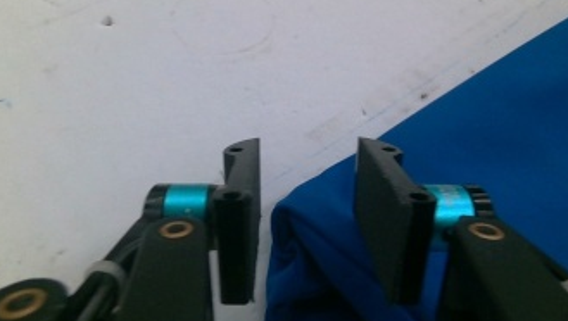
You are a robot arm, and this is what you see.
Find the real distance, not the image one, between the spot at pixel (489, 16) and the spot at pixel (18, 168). 9.1 inches.
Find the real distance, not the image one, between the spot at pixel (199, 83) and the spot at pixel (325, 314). 4.3 inches.
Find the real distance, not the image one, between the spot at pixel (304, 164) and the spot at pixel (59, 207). 3.5 inches.
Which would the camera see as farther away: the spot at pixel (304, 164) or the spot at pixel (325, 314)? The spot at pixel (304, 164).
